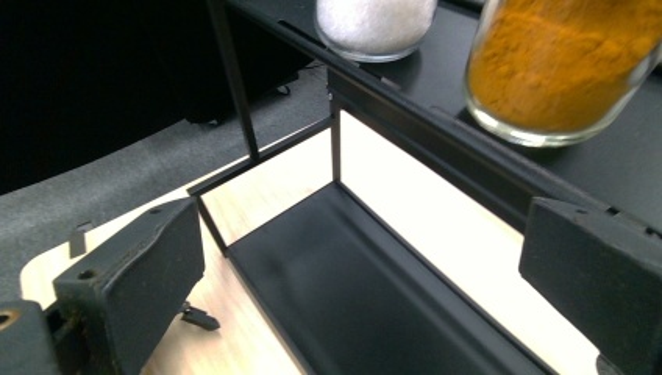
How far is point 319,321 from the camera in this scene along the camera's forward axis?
379 mm

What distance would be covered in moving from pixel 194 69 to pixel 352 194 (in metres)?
1.06

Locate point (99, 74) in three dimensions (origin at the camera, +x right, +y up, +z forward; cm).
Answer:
(-79.3, 38.7, 115.4)

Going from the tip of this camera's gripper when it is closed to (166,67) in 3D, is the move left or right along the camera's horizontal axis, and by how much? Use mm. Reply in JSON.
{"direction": "left", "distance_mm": 602}

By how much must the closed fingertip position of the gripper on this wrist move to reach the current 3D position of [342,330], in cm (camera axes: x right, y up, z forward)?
(0.5, -15.1, 25.9)

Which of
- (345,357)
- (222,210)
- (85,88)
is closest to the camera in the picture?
(345,357)

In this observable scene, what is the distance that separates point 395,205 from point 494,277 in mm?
156

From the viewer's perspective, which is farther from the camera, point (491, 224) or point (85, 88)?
point (85, 88)

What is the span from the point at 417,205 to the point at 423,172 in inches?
2.79

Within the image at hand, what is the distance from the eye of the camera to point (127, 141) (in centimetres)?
136.4

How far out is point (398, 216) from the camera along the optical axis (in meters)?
0.48

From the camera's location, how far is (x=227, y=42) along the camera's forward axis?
276 mm

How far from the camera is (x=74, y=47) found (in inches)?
42.03

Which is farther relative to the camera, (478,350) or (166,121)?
(166,121)

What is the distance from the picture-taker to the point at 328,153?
0.57m

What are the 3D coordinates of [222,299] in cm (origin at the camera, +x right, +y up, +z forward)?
(-12.7, -13.2, 39.9)

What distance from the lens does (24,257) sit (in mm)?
1194

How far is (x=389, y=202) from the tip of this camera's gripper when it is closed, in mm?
393

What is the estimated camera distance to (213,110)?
144.9cm

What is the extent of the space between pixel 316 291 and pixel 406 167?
0.25m

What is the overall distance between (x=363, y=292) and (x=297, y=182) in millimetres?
204

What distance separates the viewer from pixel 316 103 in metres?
1.68

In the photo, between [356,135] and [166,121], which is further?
[166,121]

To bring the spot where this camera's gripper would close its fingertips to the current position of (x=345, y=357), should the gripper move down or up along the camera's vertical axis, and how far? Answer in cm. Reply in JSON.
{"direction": "down", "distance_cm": 17.1}

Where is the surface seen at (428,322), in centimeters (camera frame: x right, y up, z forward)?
(10.9, -15.1, 37.7)

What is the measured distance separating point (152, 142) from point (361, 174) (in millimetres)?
1401

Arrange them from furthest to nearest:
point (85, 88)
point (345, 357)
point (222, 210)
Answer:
point (85, 88) → point (222, 210) → point (345, 357)
